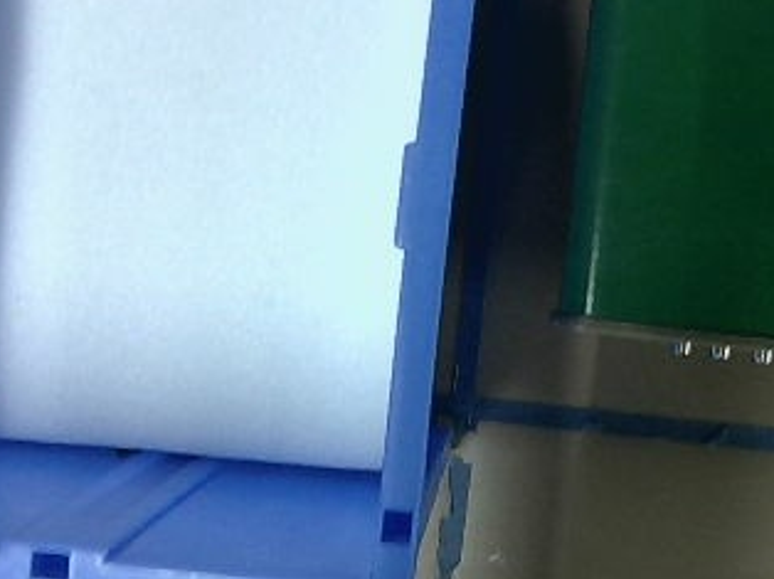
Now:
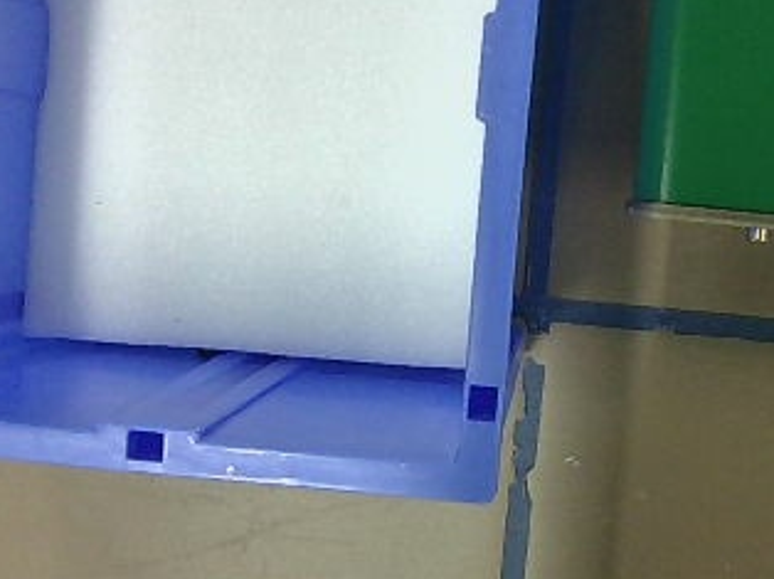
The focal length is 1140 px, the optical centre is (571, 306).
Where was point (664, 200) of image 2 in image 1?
[588, 314]
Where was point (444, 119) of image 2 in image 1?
[372, 223]
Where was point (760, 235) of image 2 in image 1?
[684, 349]
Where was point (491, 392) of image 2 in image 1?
[405, 517]
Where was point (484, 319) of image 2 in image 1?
[399, 444]
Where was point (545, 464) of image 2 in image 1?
[470, 562]
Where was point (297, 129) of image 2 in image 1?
[222, 229]
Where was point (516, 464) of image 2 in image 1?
[440, 562]
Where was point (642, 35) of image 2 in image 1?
[573, 139]
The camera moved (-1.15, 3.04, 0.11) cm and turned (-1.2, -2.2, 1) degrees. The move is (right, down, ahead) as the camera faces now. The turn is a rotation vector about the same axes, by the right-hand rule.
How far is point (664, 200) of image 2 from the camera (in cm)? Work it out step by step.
Same point in image 1: (588, 314)
Lens distortion: small
Corrected for the turn = (588, 314) rotated by (1.2, 2.2, -1) degrees = (632, 289)
Parallax in y = 289 - 200 = 89 px
Pixels from centre = 289 - 306 = -17 px
Depth = (focal length * move down - pixels from centre * move ahead) / parallax = (1140 * 3.04 - (-17) * 0.11) / 89 = (3465.6 - (-1.87)) / 89 = 3467.47 / 89 = 39.0 cm
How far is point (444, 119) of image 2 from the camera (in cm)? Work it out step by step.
Same point in image 1: (372, 223)
Lens distortion: small
Corrected for the turn = (372, 223) rotated by (1.2, 2.2, -1) degrees = (415, 203)
Parallax in y = 203 - 119 = 84 px
Pixels from centre = 203 - 306 = -103 px
Depth = (focal length * move down - pixels from centre * move ahead) / parallax = (1140 * 3.04 - (-103) * 0.11) / 84 = (3465.6 - (-11.33)) / 84 = 3476.93 / 84 = 41.4 cm
